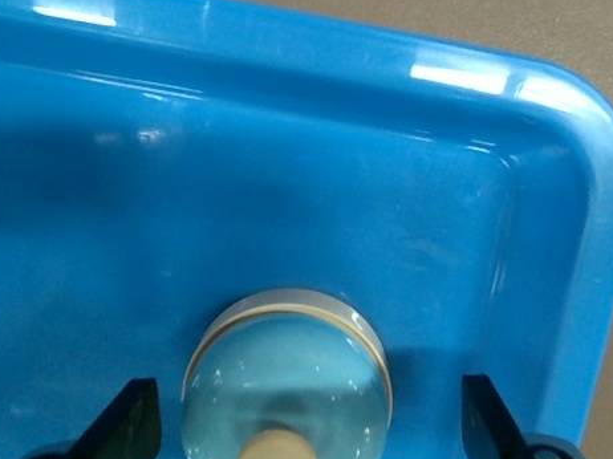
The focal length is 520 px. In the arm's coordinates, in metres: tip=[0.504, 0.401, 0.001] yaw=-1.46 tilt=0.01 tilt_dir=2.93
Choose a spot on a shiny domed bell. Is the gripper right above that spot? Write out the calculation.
Shiny domed bell: pixel (288, 389)
Where the gripper would land: (310, 385)
Offset right in the image ~ -0.003 m
Offset up in the image ~ 0.014 m
Image right, in the arm's axes = (cos(yaw), sin(yaw)) = (cos(-1.46), sin(-1.46)) = (0.111, -0.994)
Image up, in the arm's axes = (-sin(yaw), cos(yaw)) = (0.994, 0.111)
Move = offset right * image right + offset up * image up = -0.003 * (0.111, -0.994) + 0.014 * (0.994, 0.111) = (0.014, 0.005) m
New position = tip + move = (0.504, 0.401) + (0.014, 0.005) = (0.518, 0.406) m
Length of the move = sqrt(0.014**2 + 0.005**2) = 0.015 m
Lined up (within 0.02 m)? 0.015 < 0.02, so yes
